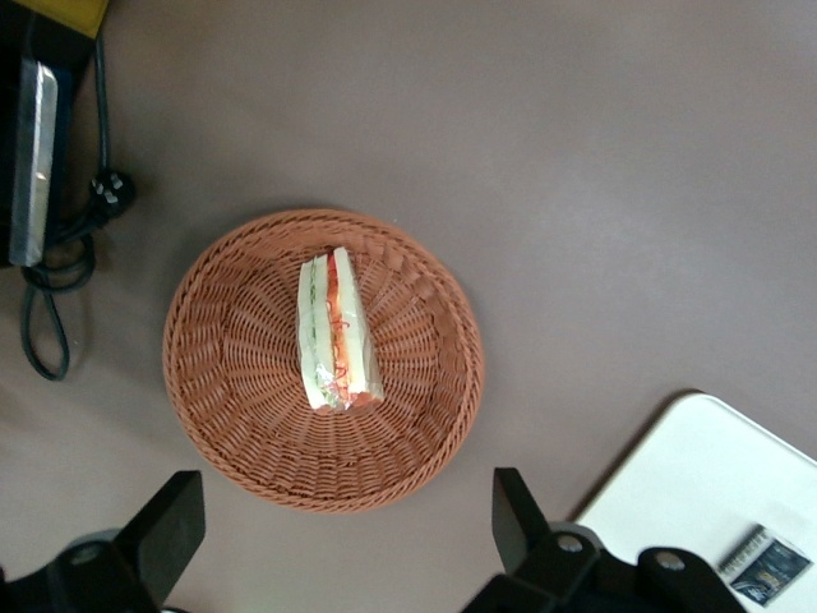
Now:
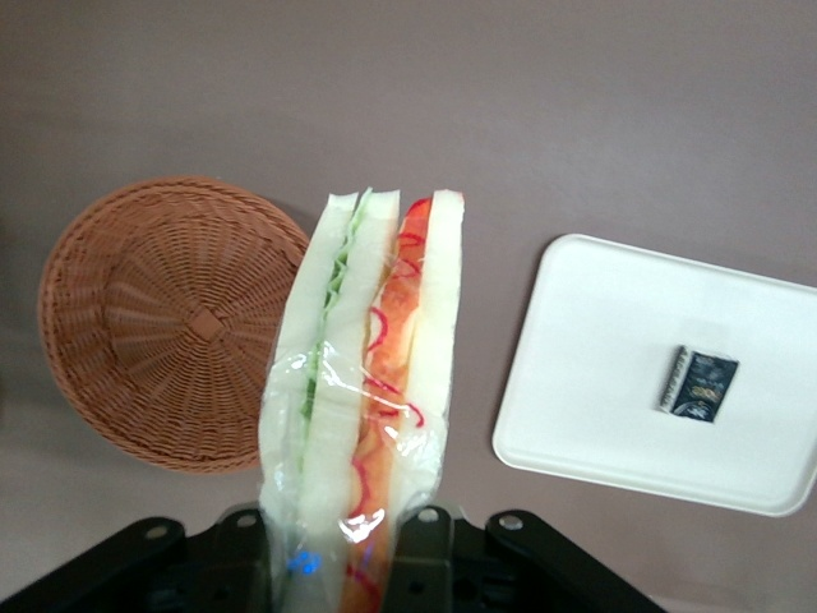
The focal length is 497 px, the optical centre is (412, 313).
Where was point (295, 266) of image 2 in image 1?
[439, 334]
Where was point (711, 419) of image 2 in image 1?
[764, 603]
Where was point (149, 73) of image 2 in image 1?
[369, 97]
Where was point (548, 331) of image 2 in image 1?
[644, 470]
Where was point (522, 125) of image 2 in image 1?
[703, 278]
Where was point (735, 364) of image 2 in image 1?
[807, 562]
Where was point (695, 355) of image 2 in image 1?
[774, 542]
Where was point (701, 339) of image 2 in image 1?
[780, 525]
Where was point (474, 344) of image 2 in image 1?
[570, 458]
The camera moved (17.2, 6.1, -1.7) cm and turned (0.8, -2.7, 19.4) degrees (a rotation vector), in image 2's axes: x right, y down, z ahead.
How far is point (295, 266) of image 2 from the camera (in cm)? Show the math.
In image 1: (439, 334)
Lens distortion: small
Corrected for the turn = (439, 334) rotated by (-0.8, 2.7, -19.4) degrees = (469, 327)
Shift in x = 469 - 295 = 174 px
Pixels from centre = 469 - 412 = 57 px
Depth = (focal length * move right - pixels from centre * move ahead) / shift = (497 * 17.2 - 57 * (-1.7)) / 174 = (8548.4 - (-96.9)) / 174 = 8645.3 / 174 = 49.7 cm
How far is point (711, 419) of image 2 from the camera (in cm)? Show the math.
In image 1: (764, 603)
Lens distortion: small
Corrected for the turn = (764, 603) rotated by (-0.8, 2.7, -19.4) degrees = (885, 480)
Shift in x = 885 - 711 = 174 px
Pixels from centre = 885 - 412 = 473 px
Depth = (focal length * move right - pixels from centre * move ahead) / shift = (497 * 17.2 - 473 * (-1.7)) / 174 = (8548.4 - (-804.1)) / 174 = 9352.5 / 174 = 53.8 cm
